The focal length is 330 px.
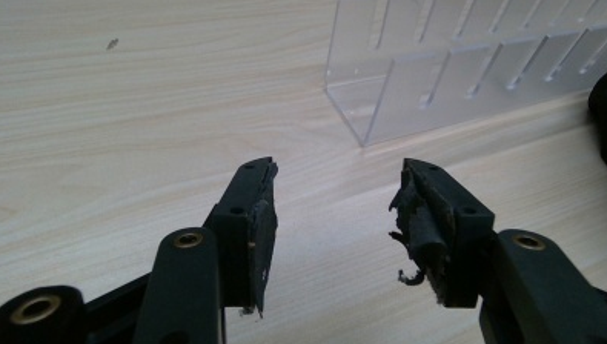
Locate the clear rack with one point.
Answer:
(463,69)

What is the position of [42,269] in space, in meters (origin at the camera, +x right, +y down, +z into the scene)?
(-0.124, 0.046, 0.161)

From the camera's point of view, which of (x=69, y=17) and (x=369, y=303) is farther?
(x=69, y=17)

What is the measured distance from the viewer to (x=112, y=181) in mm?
194

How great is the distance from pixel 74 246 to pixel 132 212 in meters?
0.030

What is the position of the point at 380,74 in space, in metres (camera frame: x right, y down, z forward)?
(0.064, -0.081, 0.275)

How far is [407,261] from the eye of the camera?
7.08 inches

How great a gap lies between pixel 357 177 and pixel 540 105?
191mm

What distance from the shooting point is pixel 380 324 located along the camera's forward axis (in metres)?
0.159

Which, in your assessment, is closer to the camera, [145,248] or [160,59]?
[145,248]

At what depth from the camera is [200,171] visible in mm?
204

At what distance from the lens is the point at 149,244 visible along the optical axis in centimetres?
17.3

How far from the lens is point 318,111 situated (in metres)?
0.248

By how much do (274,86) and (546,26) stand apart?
281 millimetres

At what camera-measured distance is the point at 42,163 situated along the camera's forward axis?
0.197 m

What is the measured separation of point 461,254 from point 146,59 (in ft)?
0.895

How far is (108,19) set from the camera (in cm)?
29.7

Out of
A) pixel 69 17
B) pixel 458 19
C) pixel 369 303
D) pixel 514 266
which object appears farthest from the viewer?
pixel 69 17
